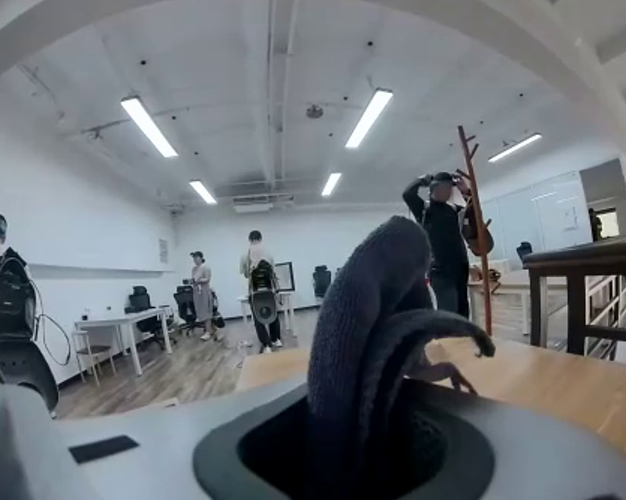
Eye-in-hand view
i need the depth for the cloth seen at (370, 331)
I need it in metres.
around 0.075 m
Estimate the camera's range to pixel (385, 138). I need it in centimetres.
around 429.3 cm
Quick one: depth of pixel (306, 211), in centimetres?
around 594.1 cm
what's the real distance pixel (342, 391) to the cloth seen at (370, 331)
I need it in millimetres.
around 23 mm
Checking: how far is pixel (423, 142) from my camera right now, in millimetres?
around 4418 mm
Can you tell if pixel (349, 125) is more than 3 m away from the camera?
yep
